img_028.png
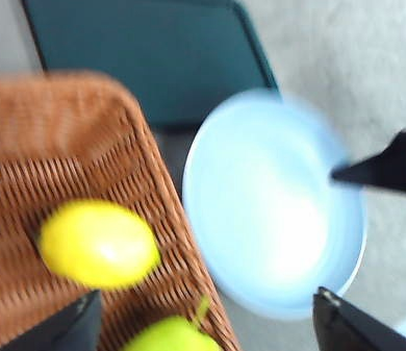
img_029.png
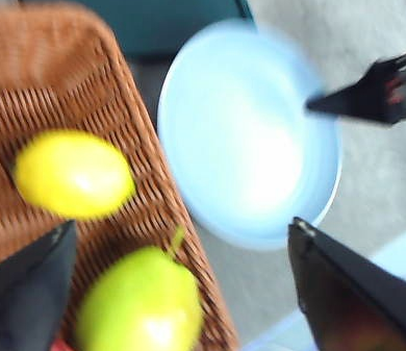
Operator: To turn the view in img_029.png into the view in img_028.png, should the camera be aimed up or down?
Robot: up
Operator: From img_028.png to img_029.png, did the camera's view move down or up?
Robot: down
